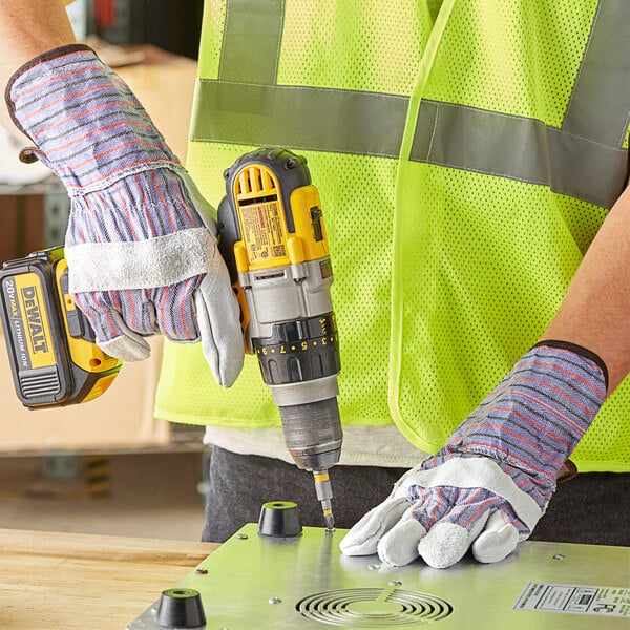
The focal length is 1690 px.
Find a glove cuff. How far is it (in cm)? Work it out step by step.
Location: (85, 120)
Edges: (22, 67), (182, 170)
Span in pixels = √((182 - 22)² + (170 - 67)²) = 190 px
Actual span ≈ 12.8 cm
Distance = focal length · actual span / span in pixels = 1690 · 12.8 / 190 = 113.9 cm
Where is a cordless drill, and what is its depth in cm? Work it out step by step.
Location: (288, 299)
Edges: (259, 151), (329, 526)
Span in pixels = √((329 - 259)² + (526 - 151)²) = 381 px
Actual span ≈ 25.5 cm
Distance = focal length · actual span / span in pixels = 1690 · 25.5 / 381 = 113.1 cm
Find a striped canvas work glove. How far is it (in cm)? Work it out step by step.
Location: (126, 214)
Edges: (47, 54), (224, 384)
Span in pixels = √((224 - 47)² + (384 - 54)²) = 374 px
Actual span ≈ 25.1 cm
Distance = focal length · actual span / span in pixels = 1690 · 25.1 / 374 = 113.4 cm
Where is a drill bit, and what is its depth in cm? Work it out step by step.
Location: (324, 497)
Edges: (319, 470), (331, 529)
Span in pixels = √((331 - 319)² + (529 - 470)²) = 60 px
Actual span ≈ 4.1 cm
Distance = focal length · actual span / span in pixels = 1690 · 4.1 / 60 = 115.5 cm
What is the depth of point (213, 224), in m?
1.15
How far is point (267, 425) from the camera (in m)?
1.29
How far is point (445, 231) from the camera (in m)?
1.27
